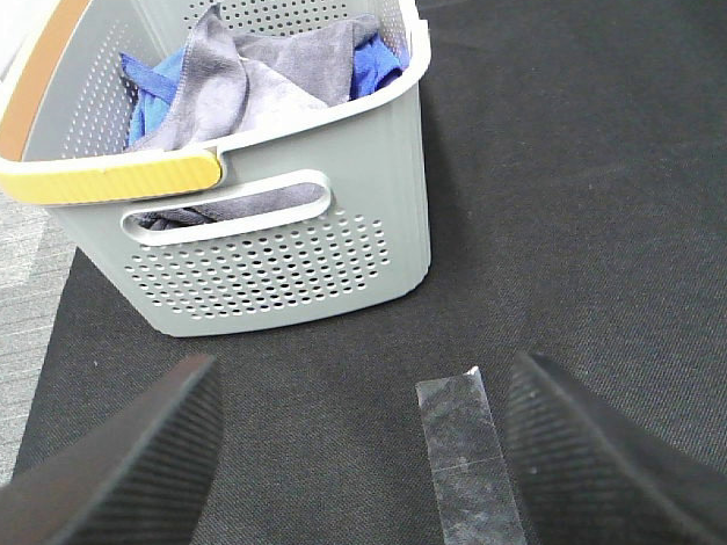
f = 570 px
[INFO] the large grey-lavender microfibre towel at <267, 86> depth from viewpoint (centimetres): 48
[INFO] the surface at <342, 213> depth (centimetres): 35
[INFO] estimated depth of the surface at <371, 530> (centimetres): 35
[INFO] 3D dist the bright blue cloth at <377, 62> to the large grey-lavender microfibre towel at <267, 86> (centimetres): 10
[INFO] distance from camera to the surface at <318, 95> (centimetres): 47
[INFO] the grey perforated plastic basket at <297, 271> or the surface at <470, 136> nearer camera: grey perforated plastic basket at <297, 271>
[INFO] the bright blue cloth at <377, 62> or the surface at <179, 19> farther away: surface at <179, 19>
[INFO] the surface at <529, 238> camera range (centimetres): 46
